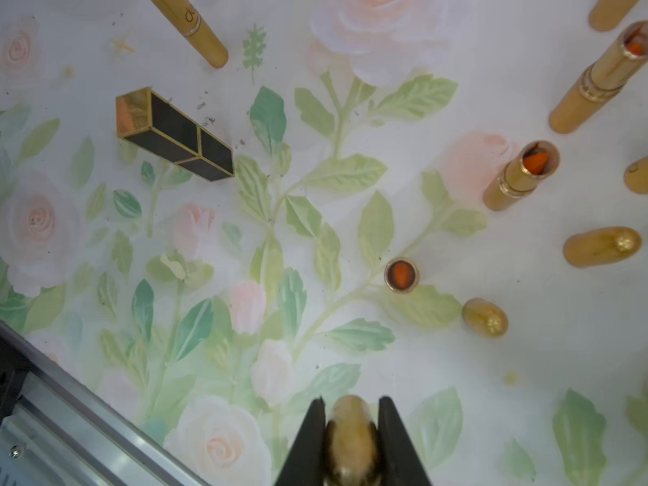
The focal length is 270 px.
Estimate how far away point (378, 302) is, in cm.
19.1
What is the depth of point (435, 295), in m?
0.18
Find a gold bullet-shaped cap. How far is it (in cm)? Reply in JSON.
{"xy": [607, 245], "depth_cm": 13.9}
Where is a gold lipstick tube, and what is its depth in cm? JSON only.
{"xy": [637, 44], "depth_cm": 11.9}
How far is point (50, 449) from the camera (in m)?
0.24
